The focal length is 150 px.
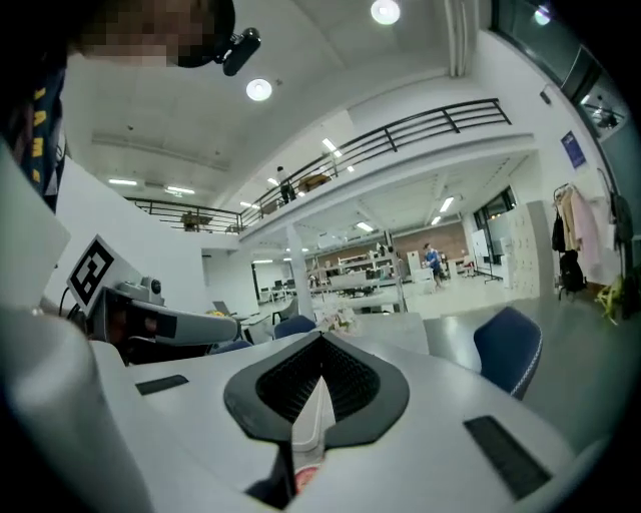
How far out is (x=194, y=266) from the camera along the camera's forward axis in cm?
235.9

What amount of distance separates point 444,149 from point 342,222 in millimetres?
3304

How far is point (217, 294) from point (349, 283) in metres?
4.411

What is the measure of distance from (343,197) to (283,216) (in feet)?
5.300

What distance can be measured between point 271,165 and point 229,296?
4.798 m

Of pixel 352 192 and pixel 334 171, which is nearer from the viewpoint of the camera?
pixel 352 192

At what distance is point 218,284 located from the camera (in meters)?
4.589

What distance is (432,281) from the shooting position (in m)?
4.289

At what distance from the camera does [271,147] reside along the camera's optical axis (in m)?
3.743

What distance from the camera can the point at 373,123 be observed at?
2569mm

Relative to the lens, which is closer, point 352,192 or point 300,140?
point 352,192

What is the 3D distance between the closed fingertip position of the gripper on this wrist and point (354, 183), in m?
2.942

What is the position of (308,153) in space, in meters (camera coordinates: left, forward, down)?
(0.422, 4.371, -3.520)

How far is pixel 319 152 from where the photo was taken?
172.10 inches

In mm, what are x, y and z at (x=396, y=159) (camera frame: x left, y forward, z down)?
(-1237, 2104, -1683)

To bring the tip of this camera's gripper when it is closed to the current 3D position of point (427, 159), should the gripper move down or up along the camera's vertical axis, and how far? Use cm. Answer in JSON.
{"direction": "up", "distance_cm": 170.4}

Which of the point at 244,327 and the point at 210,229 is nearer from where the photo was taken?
the point at 244,327

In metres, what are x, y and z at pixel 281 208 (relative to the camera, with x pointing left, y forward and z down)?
(0.975, 3.534, -1.269)

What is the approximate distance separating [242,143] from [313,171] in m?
2.807

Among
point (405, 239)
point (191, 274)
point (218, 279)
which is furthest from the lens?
point (405, 239)

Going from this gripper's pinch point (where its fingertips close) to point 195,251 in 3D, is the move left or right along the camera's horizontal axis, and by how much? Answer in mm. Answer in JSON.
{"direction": "left", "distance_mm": 2426}

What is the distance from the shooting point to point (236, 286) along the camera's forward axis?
521.9 cm

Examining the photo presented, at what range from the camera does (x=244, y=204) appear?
6025 mm

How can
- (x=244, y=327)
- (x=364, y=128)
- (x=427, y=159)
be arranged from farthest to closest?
1. (x=364, y=128)
2. (x=427, y=159)
3. (x=244, y=327)

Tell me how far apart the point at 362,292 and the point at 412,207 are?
127.35 inches

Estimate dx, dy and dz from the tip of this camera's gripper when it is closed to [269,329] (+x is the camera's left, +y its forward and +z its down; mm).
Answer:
(705, 1814, 886)

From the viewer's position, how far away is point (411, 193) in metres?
3.190
